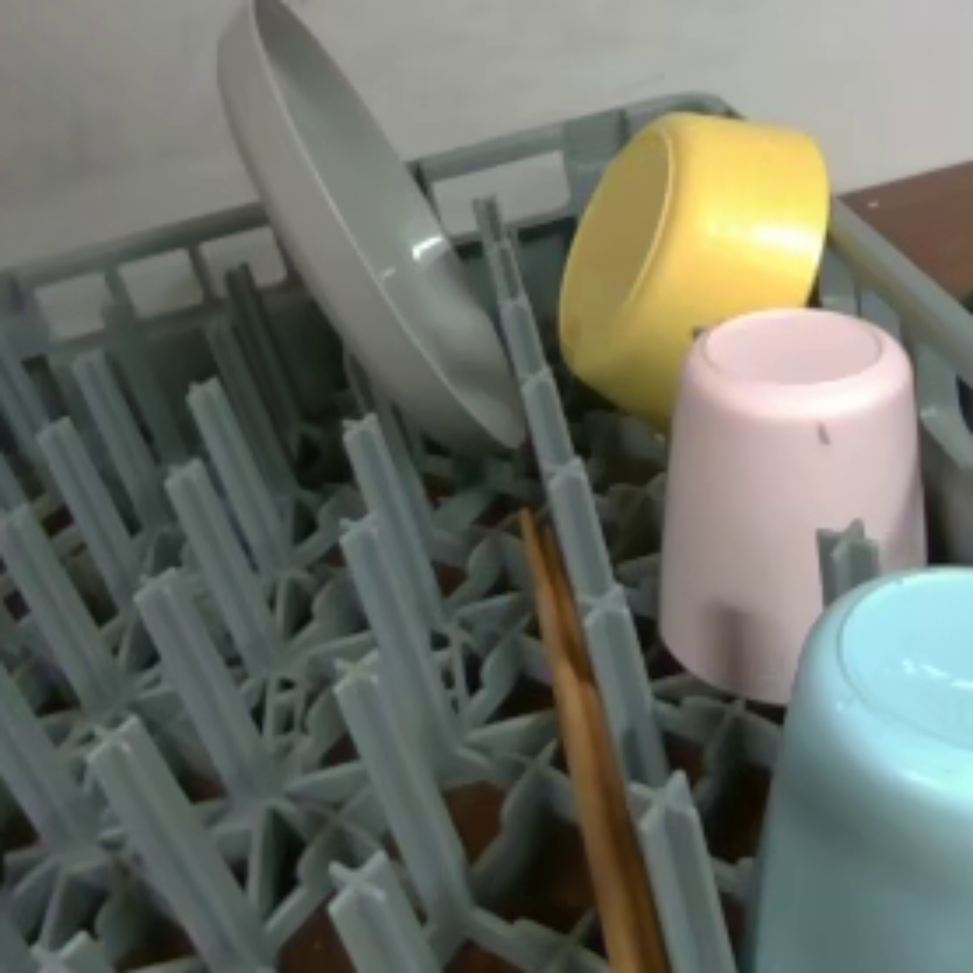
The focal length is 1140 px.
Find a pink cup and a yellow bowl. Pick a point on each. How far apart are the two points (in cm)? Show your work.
Pink cup: pixel (799, 414), depth ≈ 26.3 cm
Yellow bowl: pixel (698, 246), depth ≈ 35.5 cm
Gap in the image plane ≈ 5.3 cm
Depth gap = 35.5 - 26.3 = 9.2 cm
Straight-line distance = sqrt(gap in the image plane^2 + depth gap^2) = sqrt(5.3^2 + 9.2^2) = 10.6 cm
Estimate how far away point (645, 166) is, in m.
0.386
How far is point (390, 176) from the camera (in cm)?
49.2
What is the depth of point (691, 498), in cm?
28.5
